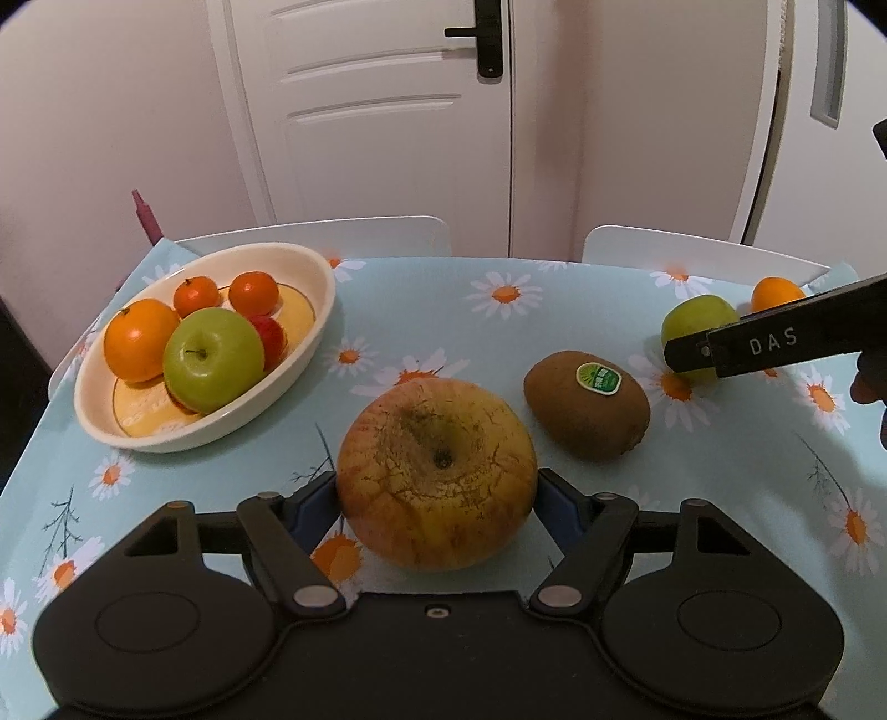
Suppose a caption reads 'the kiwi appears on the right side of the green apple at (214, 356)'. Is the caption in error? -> no
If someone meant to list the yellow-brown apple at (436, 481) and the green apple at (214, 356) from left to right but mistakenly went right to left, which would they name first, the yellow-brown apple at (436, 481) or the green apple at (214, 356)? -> the yellow-brown apple
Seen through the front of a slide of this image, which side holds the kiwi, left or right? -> right
